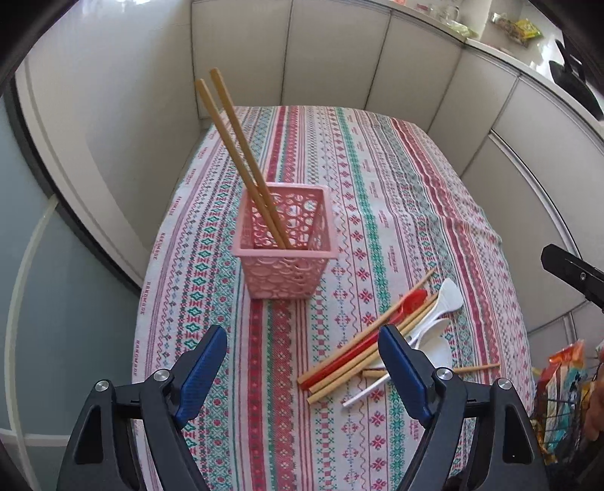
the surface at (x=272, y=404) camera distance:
198 mm
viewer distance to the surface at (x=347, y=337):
243 mm
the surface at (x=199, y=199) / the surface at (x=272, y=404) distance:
289 mm
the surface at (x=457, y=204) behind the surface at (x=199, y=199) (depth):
88 mm
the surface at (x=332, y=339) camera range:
240 mm
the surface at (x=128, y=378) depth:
295 mm
